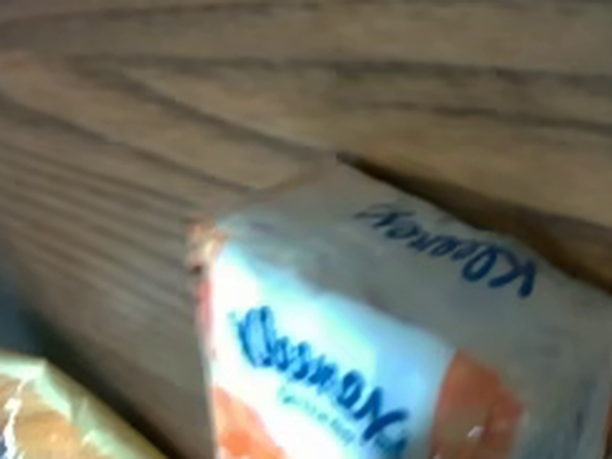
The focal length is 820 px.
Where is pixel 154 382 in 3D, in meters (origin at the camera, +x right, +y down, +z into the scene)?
(-0.034, 0.036, 0.199)

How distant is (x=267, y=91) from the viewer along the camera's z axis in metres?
0.125

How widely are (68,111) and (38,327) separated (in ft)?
0.279

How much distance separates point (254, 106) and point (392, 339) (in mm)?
52

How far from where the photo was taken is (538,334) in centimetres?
8.7

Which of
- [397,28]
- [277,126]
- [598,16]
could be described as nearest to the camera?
[598,16]

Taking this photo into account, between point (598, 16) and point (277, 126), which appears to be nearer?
point (598, 16)

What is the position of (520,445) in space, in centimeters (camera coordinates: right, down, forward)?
(2.3, 2.3, 8.3)

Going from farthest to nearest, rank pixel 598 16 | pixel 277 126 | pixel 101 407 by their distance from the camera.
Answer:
pixel 101 407, pixel 277 126, pixel 598 16

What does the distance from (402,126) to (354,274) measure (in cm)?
2.2

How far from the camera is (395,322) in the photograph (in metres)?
0.090

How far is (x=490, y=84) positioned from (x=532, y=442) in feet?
0.135

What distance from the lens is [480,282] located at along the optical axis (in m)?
0.094

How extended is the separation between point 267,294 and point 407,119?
0.095 ft

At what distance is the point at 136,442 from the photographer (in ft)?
0.685

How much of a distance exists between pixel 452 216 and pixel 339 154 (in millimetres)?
21

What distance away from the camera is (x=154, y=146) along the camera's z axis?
0.155 meters

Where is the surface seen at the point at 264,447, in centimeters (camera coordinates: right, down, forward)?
(-0.5, 2.8, 10.6)

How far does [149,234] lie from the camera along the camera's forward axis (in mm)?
170

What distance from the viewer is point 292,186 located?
0.114 meters

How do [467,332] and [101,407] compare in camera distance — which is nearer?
[467,332]

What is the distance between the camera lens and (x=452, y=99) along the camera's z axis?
0.099 m

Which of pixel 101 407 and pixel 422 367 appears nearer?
pixel 422 367
